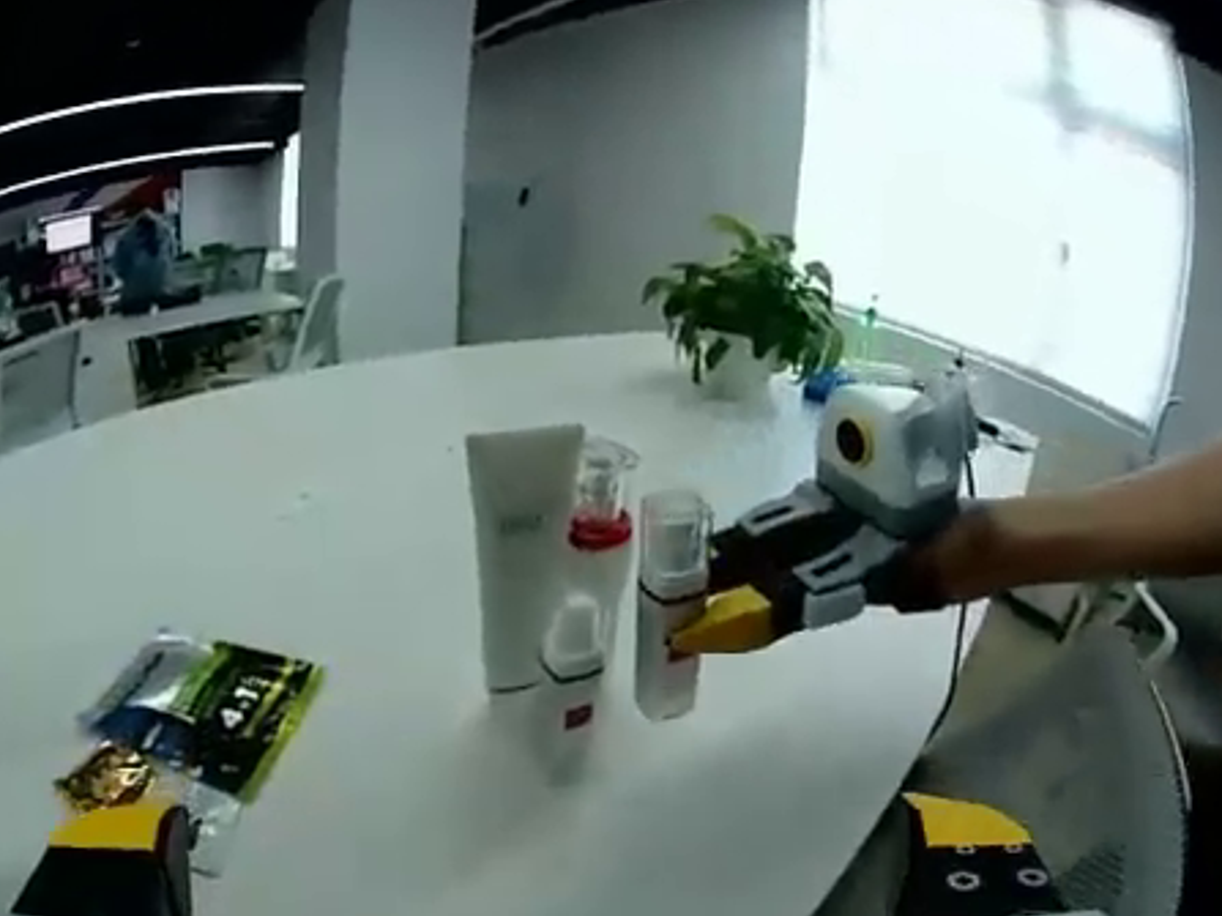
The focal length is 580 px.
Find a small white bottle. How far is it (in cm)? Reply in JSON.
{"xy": [673, 518], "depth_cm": 24.2}
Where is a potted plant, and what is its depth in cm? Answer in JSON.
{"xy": [744, 315], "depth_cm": 93.4}
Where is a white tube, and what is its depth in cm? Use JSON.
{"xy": [520, 471], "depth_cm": 27.0}
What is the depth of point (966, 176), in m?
1.435
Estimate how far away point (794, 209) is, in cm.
205.1
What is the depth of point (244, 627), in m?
0.406
